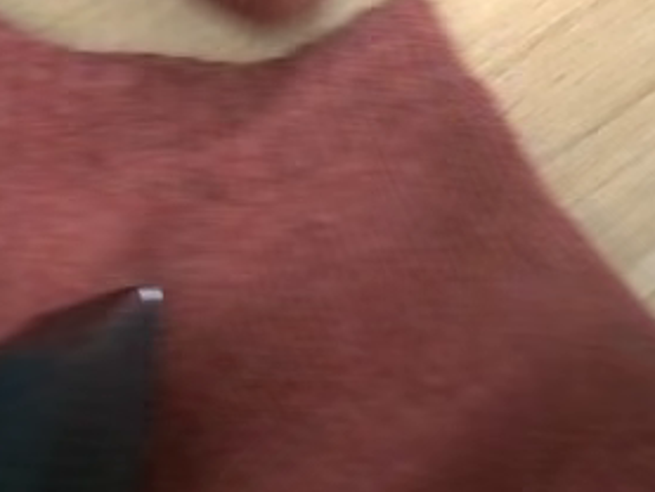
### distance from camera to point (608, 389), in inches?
3.8in

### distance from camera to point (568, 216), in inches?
4.5in

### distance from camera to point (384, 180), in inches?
4.5in

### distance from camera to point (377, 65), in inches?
4.8in

